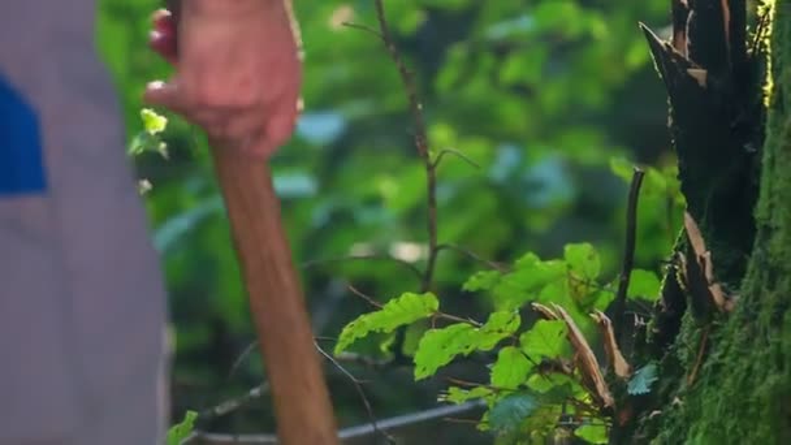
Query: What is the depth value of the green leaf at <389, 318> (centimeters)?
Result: 203.7
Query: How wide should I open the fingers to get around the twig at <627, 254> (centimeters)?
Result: 0.8
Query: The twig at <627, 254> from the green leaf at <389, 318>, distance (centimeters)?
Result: 20.1
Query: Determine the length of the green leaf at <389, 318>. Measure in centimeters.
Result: 9.1
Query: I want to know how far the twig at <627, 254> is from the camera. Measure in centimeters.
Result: 200.6
